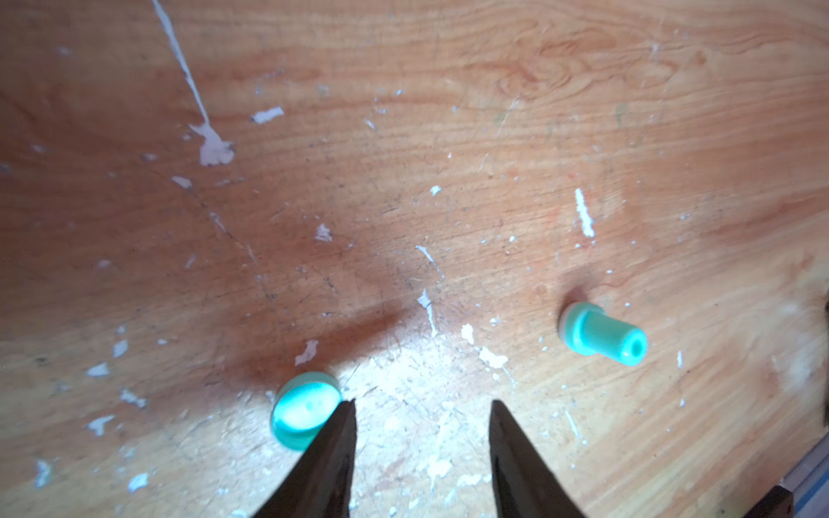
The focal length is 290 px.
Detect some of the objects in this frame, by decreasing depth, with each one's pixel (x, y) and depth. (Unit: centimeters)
teal plastic peg: [585, 327]; 15.0 cm
teal plastic peg: [306, 402]; 11.0 cm

